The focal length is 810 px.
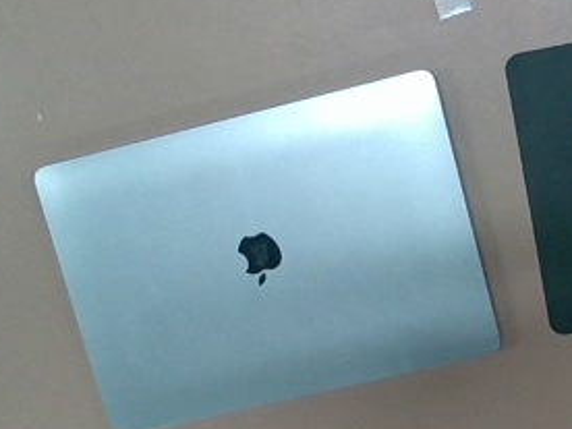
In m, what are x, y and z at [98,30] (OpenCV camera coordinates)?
(-0.132, -0.133, 0.606)

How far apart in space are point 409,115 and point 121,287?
0.247 meters

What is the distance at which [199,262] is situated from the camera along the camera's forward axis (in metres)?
0.607

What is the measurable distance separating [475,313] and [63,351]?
0.316 meters

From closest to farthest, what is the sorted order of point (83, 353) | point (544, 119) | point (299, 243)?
point (544, 119) → point (299, 243) → point (83, 353)

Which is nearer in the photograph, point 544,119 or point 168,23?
point 544,119

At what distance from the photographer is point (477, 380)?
0.587m

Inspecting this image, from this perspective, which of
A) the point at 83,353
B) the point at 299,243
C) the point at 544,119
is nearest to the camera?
the point at 544,119

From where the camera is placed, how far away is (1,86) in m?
0.631

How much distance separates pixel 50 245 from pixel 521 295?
0.353 meters

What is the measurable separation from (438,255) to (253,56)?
193 millimetres

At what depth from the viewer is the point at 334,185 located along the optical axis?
0.575 m

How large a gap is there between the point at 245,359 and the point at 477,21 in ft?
0.977

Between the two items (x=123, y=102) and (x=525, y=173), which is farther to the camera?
(x=123, y=102)

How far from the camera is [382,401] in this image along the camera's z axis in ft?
1.992

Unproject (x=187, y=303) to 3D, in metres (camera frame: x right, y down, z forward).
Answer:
(-0.069, 0.065, 0.615)

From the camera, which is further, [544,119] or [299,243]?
[299,243]

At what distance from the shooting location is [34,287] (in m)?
0.654

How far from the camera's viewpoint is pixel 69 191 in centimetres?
62.3

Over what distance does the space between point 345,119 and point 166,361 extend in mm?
226

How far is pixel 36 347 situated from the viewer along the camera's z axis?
26.11 inches

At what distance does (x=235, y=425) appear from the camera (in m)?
0.637

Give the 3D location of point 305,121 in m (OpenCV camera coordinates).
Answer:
(0.015, -0.066, 0.573)
